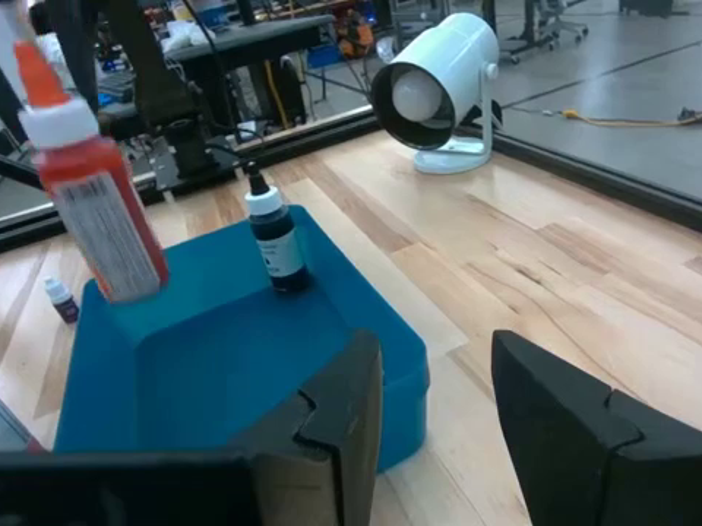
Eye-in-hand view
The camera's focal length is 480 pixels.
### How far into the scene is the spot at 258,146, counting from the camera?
0.797 metres

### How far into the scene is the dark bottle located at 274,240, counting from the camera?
0.404 metres

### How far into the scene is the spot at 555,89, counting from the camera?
3.457 metres

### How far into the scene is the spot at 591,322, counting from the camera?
0.323 metres

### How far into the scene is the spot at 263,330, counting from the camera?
0.403 metres

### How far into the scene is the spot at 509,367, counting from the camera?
0.089 metres

